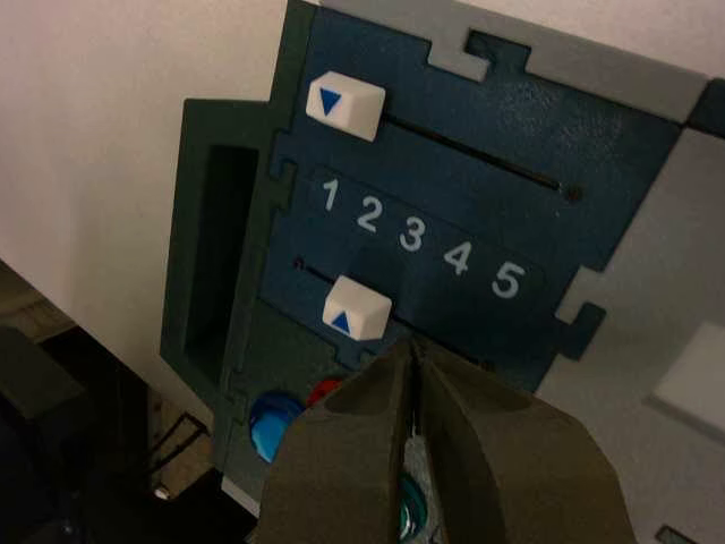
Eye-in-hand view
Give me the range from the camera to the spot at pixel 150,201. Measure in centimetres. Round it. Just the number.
33
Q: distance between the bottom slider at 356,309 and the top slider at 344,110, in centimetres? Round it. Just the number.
6
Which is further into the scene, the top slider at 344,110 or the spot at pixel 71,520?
spot at pixel 71,520
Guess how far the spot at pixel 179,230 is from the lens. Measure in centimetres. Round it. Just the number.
19
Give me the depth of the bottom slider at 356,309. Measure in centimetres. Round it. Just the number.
14
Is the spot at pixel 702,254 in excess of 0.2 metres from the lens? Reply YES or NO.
NO
